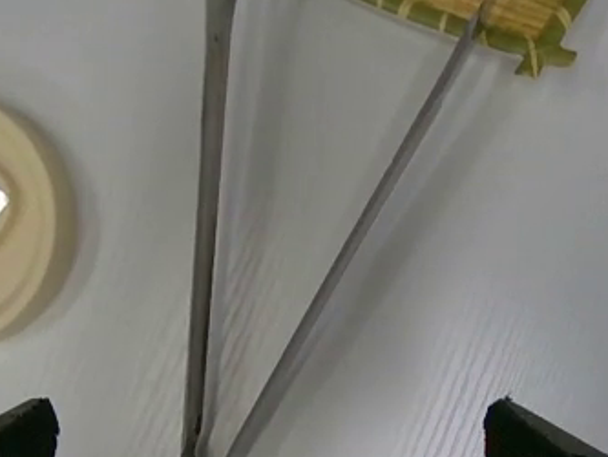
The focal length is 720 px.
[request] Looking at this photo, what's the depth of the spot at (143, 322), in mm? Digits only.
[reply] 320
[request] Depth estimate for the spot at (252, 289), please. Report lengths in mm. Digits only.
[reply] 317
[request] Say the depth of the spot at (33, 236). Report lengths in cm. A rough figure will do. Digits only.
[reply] 31
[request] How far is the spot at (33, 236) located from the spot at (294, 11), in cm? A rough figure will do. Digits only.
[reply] 15
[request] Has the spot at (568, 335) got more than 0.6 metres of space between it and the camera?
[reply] no
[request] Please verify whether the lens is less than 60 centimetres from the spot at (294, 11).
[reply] yes
